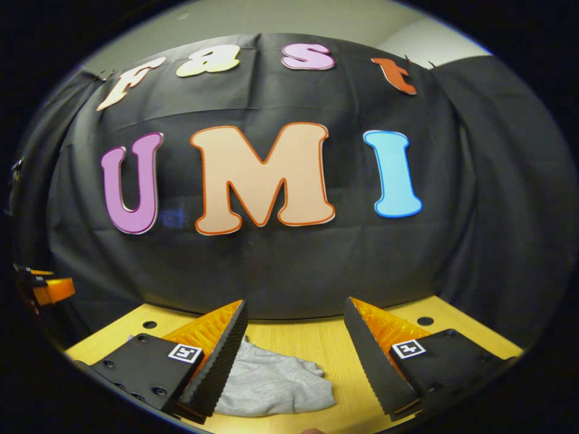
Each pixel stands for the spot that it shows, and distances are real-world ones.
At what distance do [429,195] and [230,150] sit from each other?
61.4cm

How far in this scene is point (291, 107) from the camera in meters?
0.48

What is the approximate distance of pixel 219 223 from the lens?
1.552ft

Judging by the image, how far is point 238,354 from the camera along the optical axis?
340 mm

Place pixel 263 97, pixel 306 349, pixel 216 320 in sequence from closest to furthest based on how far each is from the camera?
pixel 216 320 < pixel 306 349 < pixel 263 97

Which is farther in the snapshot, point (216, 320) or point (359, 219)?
point (359, 219)

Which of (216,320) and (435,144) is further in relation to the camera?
(435,144)

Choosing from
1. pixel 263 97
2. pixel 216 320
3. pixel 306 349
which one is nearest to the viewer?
pixel 216 320

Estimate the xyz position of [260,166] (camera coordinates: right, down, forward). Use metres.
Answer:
(-0.073, -0.147, 0.471)

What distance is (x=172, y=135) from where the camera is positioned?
0.44m

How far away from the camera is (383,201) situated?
496 millimetres

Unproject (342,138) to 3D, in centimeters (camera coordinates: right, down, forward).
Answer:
(15.0, -25.5, 49.3)

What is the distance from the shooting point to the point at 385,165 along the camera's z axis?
1.639 feet

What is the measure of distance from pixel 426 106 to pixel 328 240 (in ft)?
2.46

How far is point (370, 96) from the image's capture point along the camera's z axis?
49.9cm

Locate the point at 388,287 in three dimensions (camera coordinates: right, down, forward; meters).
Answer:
(0.303, 0.245, 0.498)

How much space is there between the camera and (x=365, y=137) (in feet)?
1.63

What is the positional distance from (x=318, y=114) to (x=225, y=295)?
0.66 meters

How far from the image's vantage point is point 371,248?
493mm

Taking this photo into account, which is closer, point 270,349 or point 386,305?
point 270,349

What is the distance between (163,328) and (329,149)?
80.3 centimetres

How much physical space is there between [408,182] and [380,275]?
13.02 inches

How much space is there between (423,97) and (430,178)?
0.46 meters
